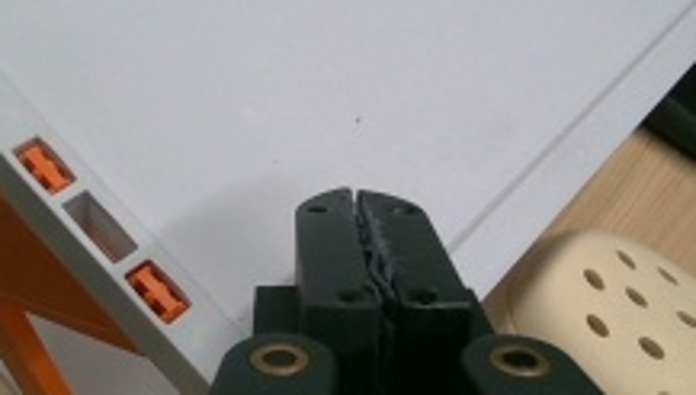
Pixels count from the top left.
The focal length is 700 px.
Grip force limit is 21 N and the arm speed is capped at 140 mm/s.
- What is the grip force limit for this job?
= 21 N
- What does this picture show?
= A black gripper is held over a plain pale grey surface with orange pieces set in its left edge, and a cream-coloured object with holes sits on a wood-look surface to the right.
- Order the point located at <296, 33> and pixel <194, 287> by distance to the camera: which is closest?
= pixel <194, 287>
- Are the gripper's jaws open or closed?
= The gripper is closed, or very nearly so.
